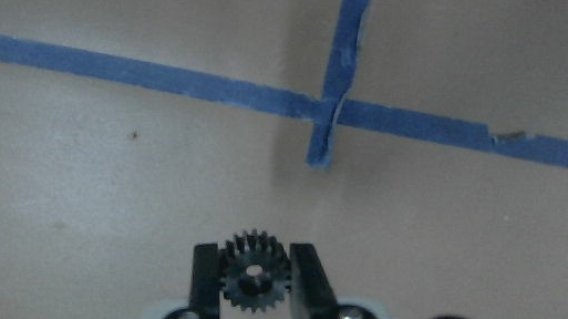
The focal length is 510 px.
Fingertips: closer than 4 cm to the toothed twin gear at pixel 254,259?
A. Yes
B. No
A. Yes
